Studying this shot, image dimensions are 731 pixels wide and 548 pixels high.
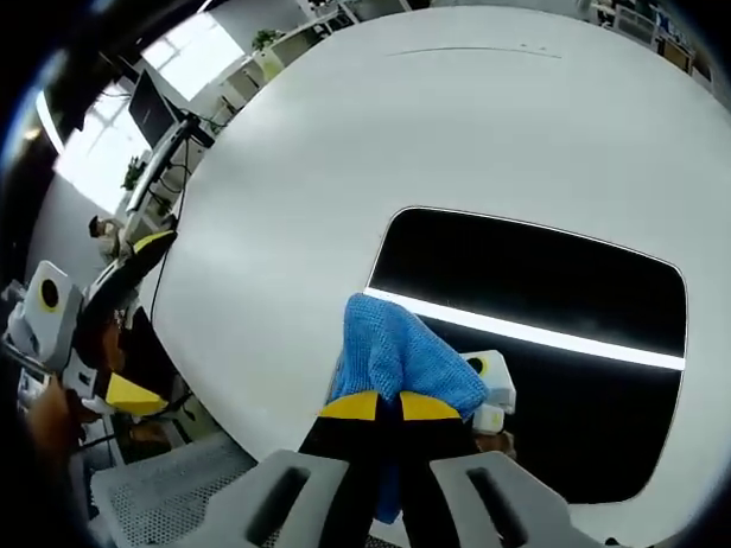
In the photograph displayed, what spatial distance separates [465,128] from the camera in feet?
0.61

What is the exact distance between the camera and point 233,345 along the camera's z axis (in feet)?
0.66

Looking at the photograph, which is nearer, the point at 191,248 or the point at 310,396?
the point at 310,396

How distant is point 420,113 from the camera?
216mm

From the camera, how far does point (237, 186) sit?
30.7cm

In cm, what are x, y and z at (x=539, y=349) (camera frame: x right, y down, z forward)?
(9.3, 4.0, 10.6)

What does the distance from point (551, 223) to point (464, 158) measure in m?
0.09

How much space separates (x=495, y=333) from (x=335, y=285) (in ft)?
0.36

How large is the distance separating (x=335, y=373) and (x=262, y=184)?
240 millimetres

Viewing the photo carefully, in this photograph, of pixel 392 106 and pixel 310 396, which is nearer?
pixel 310 396

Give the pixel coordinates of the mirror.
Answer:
(539,300)

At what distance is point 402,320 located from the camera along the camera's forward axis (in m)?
0.12

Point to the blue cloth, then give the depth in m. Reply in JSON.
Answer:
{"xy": [391, 357], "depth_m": 0.111}

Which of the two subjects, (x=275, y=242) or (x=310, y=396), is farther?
(x=275, y=242)

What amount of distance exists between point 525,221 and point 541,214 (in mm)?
17

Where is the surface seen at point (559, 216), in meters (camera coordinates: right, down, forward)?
(0.130, -0.040, 0.128)

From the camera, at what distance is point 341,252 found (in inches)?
7.34

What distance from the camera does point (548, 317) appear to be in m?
0.11

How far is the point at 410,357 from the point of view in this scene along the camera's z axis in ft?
0.37
